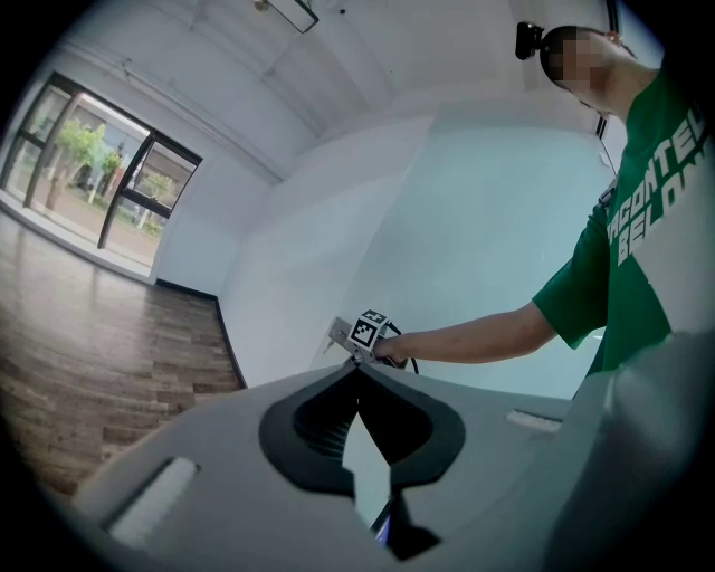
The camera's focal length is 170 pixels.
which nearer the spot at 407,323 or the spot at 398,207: spot at 407,323
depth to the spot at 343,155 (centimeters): 138.8
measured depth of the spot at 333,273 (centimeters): 91.7
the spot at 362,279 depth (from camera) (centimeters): 79.5
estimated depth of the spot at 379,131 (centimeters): 125.0
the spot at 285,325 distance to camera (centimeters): 99.8
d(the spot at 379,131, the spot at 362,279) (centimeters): 148.8
